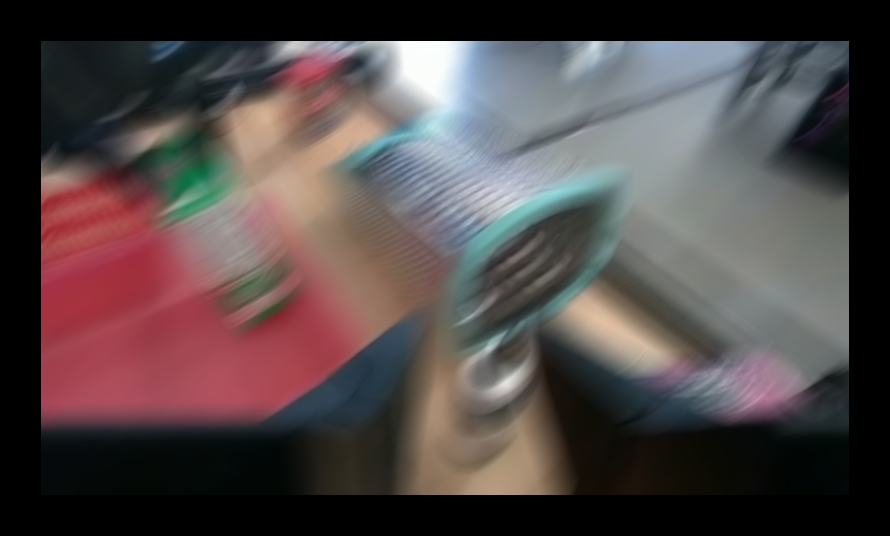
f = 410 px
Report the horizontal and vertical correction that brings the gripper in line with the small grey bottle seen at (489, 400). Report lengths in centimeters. Right 1.3 cm; down 8.0 cm
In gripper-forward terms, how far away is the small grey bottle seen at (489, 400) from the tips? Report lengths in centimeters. Around 7.3 cm
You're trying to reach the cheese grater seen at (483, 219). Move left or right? Right
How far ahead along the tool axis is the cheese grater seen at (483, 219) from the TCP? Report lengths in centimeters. Around 15.2 cm
